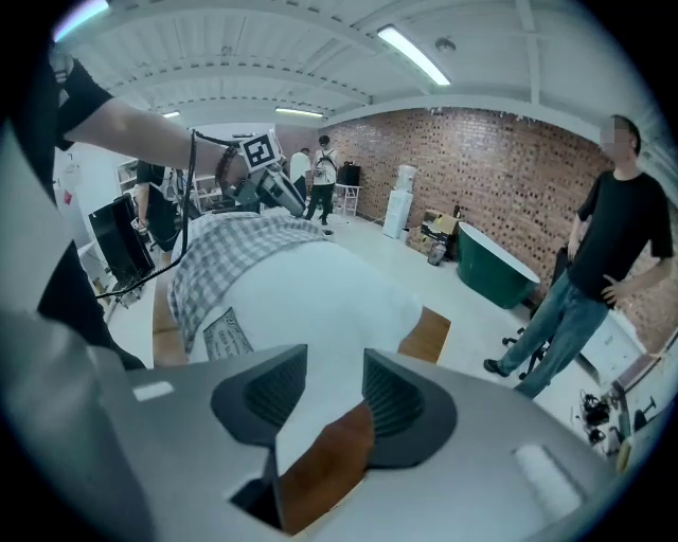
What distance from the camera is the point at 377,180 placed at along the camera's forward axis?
3448 millimetres

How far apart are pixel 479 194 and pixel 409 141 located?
170.4 cm

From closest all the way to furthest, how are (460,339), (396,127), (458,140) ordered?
(460,339)
(458,140)
(396,127)

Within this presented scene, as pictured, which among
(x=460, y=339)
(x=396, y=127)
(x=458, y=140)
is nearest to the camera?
(x=460, y=339)

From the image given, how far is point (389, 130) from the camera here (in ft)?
9.120

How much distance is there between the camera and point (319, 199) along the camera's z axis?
3.114m

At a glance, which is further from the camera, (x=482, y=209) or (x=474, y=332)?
(x=482, y=209)

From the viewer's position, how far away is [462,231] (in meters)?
1.828

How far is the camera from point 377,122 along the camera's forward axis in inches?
114.74

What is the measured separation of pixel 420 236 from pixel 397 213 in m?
0.606

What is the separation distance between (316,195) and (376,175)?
5.200 ft

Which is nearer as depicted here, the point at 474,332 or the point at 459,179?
the point at 474,332

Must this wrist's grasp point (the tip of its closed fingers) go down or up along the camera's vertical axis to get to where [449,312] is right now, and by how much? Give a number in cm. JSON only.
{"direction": "down", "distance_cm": 41.0}

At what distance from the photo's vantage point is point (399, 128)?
101.62 inches

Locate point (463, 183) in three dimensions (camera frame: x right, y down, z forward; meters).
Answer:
(2.063, -1.394, 2.045)

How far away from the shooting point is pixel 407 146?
2610 mm

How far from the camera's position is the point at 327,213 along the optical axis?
10.718ft

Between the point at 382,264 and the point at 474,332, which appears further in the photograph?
the point at 382,264

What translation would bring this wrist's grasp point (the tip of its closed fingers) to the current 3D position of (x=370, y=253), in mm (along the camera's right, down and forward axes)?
(510, -286, 2304)

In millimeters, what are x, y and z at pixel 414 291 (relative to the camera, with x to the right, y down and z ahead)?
(884, 261, 1721)

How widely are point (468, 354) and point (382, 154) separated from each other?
3.909 meters

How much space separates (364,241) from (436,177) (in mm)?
1782

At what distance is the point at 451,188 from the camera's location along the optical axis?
2.228m

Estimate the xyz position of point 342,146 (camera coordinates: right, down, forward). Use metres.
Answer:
(0.163, -3.581, 4.042)

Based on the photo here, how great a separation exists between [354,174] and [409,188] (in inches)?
69.28

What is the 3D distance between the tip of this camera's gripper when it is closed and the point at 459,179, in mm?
3217
